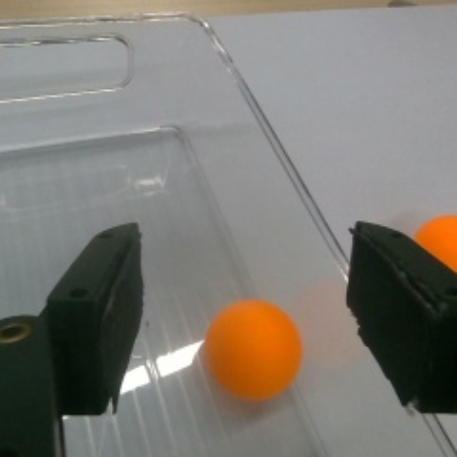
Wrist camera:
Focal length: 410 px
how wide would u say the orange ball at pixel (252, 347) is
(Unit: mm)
39 millimetres
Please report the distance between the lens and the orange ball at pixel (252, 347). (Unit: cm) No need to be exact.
16 centimetres
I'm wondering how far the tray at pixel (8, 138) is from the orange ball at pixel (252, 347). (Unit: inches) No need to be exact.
7 inches
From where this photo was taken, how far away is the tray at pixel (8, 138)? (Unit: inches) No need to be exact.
9 inches
